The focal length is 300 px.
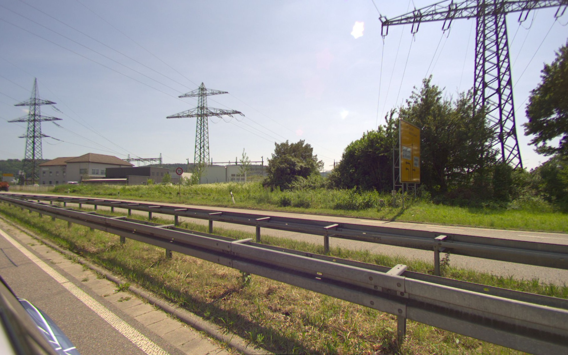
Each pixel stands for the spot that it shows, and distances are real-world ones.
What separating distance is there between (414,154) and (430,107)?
748cm

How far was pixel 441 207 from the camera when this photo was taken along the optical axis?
16.5 metres

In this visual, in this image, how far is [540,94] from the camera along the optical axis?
22833 millimetres

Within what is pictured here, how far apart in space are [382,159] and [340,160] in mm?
4005

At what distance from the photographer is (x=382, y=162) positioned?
1056 inches

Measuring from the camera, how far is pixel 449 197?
20.2m

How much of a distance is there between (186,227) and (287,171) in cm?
2090

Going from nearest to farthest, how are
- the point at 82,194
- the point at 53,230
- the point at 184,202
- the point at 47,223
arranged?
1. the point at 53,230
2. the point at 47,223
3. the point at 184,202
4. the point at 82,194

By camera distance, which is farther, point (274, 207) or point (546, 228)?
point (274, 207)

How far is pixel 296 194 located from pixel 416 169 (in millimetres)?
9337

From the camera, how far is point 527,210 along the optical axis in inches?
640

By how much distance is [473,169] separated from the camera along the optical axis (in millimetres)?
23070

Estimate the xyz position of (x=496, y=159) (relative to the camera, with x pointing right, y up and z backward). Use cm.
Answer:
(1458, 111, -1986)

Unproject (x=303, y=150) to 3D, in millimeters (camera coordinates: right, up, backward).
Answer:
(2794, 3007, -35340)

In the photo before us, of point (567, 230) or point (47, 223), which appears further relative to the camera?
point (567, 230)

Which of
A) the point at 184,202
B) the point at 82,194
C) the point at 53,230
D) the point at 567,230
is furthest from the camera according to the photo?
the point at 82,194

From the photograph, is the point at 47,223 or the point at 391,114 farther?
the point at 391,114

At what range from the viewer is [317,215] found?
57.2ft

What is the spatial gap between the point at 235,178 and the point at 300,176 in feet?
50.7

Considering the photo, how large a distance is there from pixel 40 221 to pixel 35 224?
0.87 meters

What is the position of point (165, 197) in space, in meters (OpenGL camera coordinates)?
(-12.94, -2.30, -33.46)

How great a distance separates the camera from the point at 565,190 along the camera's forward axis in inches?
666

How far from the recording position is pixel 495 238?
9124mm
